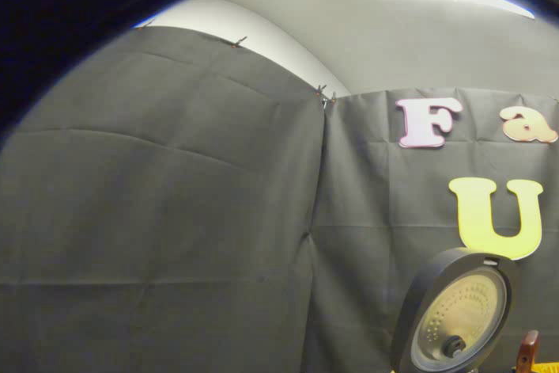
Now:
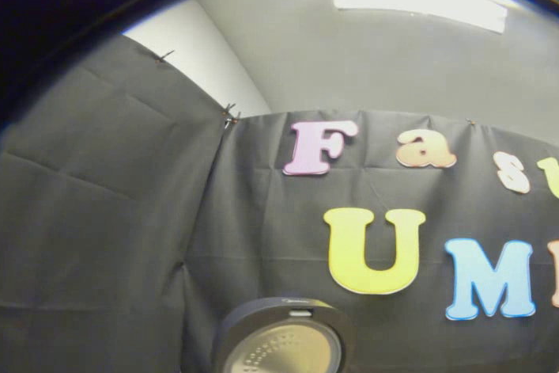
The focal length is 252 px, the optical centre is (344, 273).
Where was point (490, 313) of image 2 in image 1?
out of view
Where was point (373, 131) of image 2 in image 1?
[475, 108]
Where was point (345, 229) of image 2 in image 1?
[471, 197]
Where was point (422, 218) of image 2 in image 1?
[540, 188]
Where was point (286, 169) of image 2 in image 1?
[402, 142]
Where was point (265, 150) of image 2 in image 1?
[375, 126]
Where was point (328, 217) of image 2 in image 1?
[453, 186]
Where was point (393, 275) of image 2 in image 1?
[519, 241]
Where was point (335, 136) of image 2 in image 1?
[442, 112]
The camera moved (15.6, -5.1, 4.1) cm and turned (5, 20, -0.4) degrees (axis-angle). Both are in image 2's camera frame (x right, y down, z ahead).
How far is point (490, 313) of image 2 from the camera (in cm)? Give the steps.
In image 1: out of view, so can't triangulate
Estimated depth ≈ 77.8 cm
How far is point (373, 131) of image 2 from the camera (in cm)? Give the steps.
In image 1: (475, 108)
Lens distortion: too large to triangulate
Estimated depth ≈ 97.9 cm
